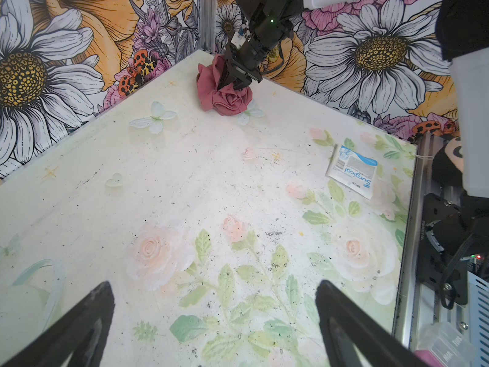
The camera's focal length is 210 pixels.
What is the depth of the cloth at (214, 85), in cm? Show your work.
Physical size ≈ 16.7 cm
Opposite edges: (198, 65), (238, 113)
Size in pixels = √((238 - 198)² + (113 - 65)²) = 62 px
Depth = focal length · physical size / size in pixels = 210 · 16.7 / 62 = 56.6 cm
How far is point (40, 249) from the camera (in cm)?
34.7
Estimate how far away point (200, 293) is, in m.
0.33
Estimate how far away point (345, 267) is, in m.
0.36
